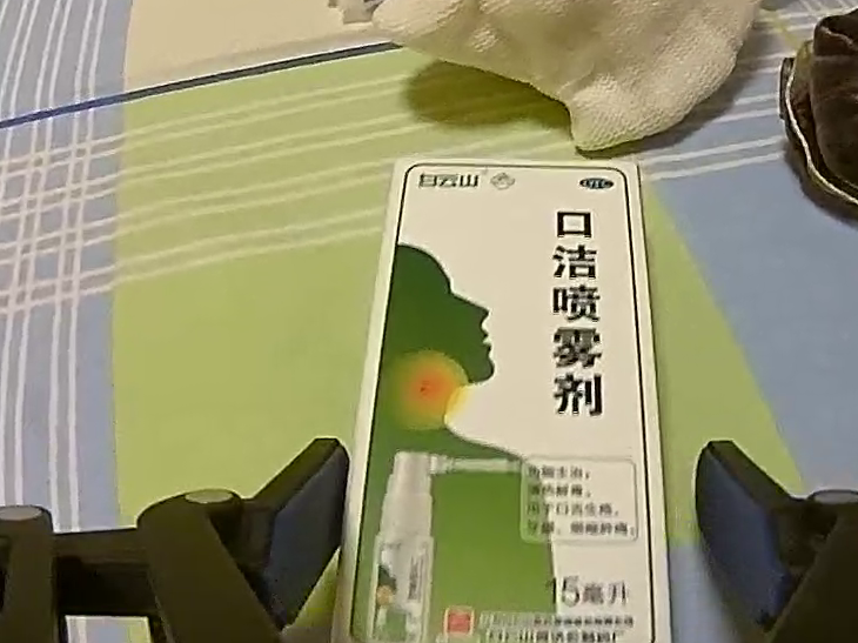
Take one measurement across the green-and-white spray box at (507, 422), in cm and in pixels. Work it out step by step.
Actual span ≈ 5.4 cm
Opposite edges: (357, 418), (658, 427)
Span in the image = √((658 − 357)² + (427 − 418)²) = 301 px
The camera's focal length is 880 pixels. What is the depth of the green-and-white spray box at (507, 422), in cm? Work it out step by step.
Distance = focal length × actual span ÷ span in the image = 880 × 5.4 ÷ 301 = 15.8 cm
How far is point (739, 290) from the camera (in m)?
0.217
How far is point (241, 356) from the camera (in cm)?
20.2
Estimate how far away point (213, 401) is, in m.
0.194
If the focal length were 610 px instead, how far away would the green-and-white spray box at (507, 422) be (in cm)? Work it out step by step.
Distance = focal length × actual span ÷ span in the image = 610 × 5.4 ÷ 301 = 10.9 cm
